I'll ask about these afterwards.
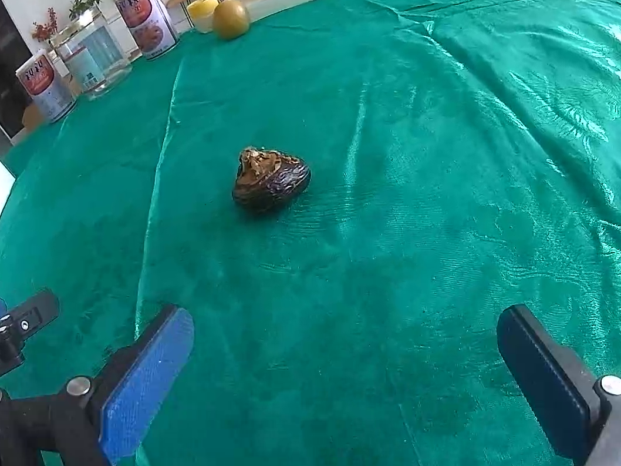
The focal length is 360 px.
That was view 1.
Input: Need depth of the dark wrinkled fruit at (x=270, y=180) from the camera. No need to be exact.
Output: 7 inches
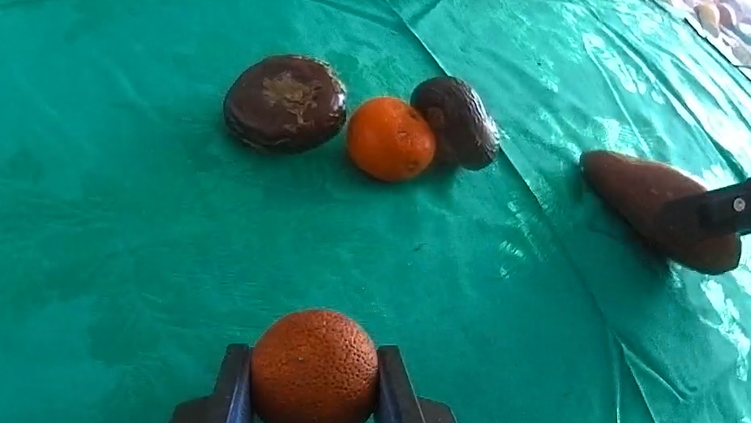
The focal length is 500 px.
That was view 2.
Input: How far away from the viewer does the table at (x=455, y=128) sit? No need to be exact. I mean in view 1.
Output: 8 inches
